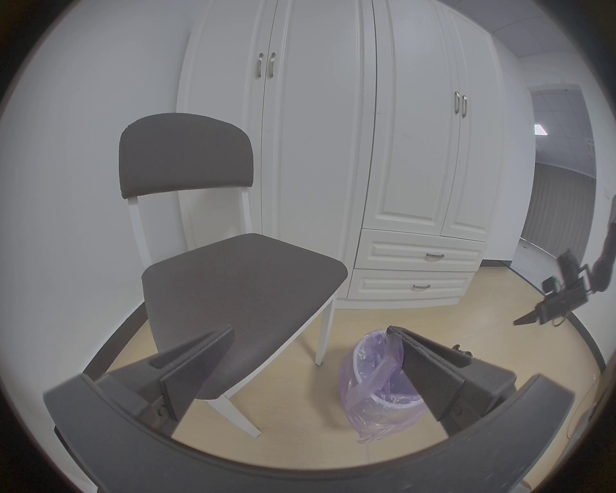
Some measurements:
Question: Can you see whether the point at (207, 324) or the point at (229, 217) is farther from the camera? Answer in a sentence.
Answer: The point at (229, 217) is the farther one.

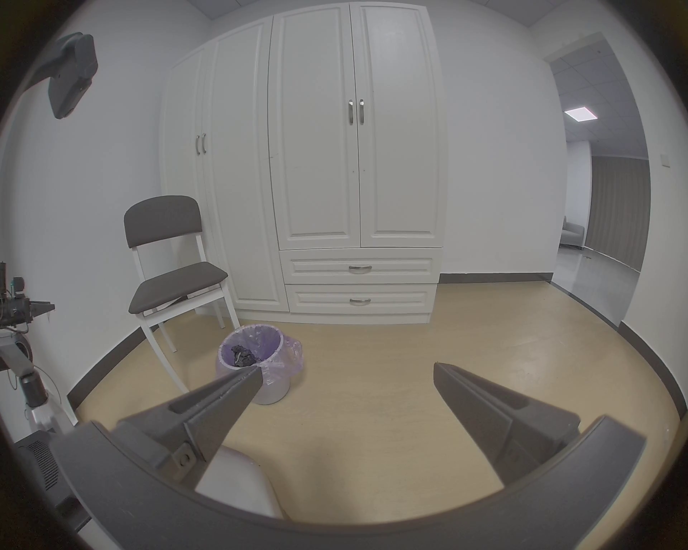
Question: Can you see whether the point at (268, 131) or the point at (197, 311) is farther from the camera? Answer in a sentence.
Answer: The point at (197, 311) is the farther one.

